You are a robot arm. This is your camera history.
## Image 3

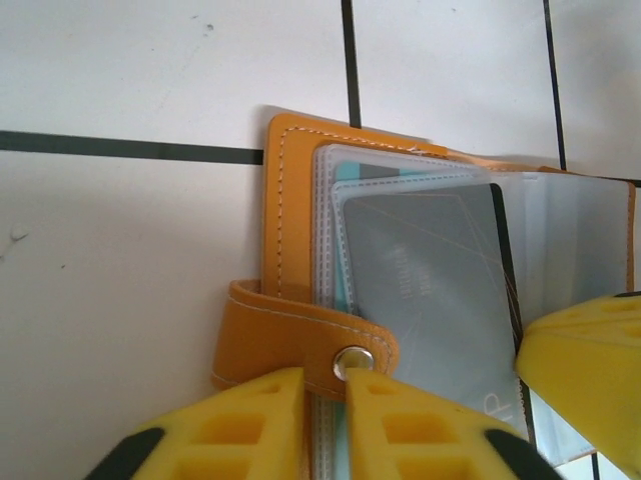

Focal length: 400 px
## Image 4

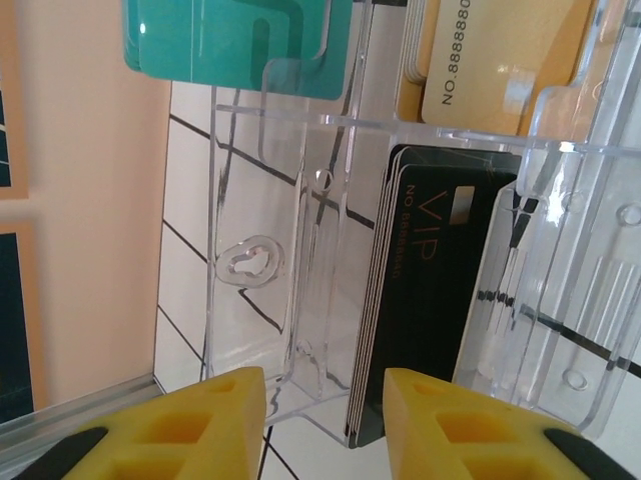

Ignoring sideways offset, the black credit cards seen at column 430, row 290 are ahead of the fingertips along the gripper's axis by 2.7 cm.
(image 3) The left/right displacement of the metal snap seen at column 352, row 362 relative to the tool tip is 0.6 cm right.
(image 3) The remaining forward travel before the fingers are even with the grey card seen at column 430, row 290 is 2.1 cm.
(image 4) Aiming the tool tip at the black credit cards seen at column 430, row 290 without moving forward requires 3.1 cm right and 0.9 cm up.
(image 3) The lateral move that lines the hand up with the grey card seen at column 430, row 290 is 2.9 cm right.
